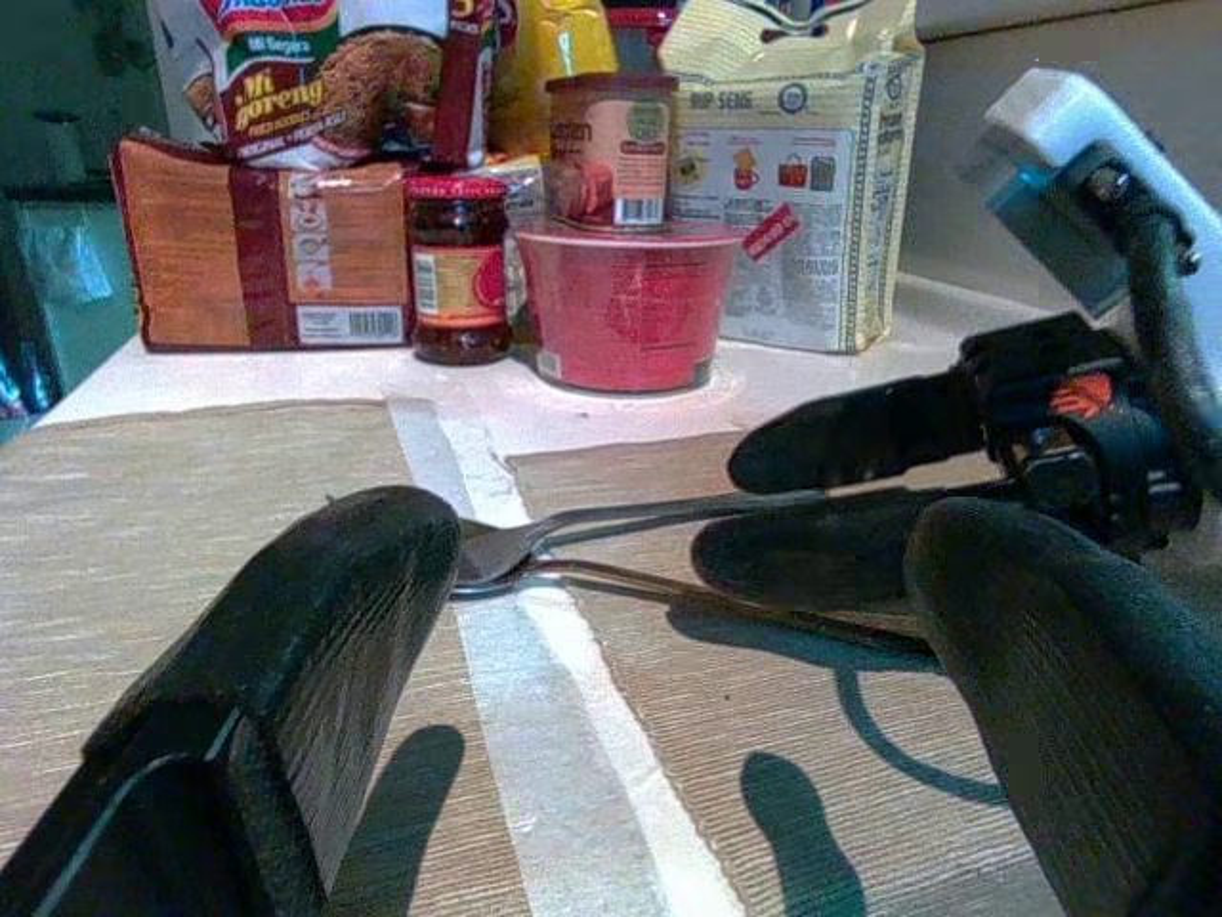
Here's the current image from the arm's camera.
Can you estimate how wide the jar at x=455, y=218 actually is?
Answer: 51 millimetres
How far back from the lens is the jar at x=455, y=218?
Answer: 431 millimetres
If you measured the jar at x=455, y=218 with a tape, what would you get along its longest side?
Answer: 103 millimetres
